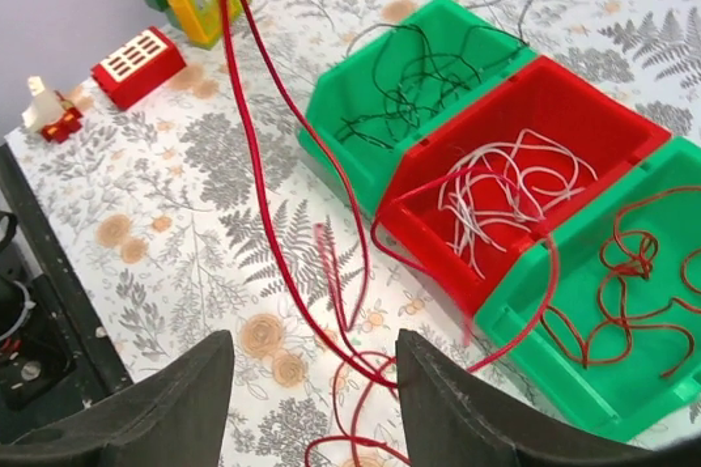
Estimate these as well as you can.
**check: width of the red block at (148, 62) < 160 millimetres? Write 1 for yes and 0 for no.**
1

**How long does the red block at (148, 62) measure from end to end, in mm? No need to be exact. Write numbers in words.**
ninety-nine millimetres

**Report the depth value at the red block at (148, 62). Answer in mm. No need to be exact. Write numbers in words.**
six hundred two millimetres

